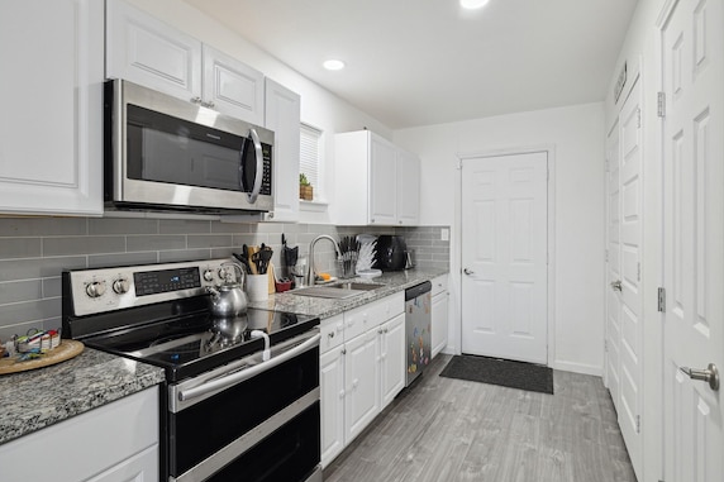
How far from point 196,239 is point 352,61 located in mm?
1639

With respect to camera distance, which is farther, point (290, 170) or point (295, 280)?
point (295, 280)

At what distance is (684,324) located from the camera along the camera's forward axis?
1.32 meters

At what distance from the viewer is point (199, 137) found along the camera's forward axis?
1.64 meters

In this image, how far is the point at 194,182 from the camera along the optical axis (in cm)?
162

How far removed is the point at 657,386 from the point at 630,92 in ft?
5.26

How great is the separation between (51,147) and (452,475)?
235 centimetres

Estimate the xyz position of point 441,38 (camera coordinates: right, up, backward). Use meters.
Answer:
(0.49, 1.25, -2.40)

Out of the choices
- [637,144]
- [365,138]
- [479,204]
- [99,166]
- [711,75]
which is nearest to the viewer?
[711,75]

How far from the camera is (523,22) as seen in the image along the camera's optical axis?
221cm

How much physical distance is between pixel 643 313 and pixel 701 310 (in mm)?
847

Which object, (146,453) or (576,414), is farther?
(576,414)

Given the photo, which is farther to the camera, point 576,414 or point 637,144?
point 576,414

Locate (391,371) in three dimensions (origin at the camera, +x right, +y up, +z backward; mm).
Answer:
(212, -929, -2782)

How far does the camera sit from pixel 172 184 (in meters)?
1.53

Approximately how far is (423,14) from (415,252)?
270 centimetres

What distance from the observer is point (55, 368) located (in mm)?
1167

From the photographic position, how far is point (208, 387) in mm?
1217

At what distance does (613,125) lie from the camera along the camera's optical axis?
2962mm

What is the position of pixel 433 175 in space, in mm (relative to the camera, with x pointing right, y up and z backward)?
(801, 737, -4365)

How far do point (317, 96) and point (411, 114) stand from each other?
3.89 ft

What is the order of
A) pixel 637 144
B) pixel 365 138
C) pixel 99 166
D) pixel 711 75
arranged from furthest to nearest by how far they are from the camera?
pixel 365 138, pixel 637 144, pixel 99 166, pixel 711 75

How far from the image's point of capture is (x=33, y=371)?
114 cm
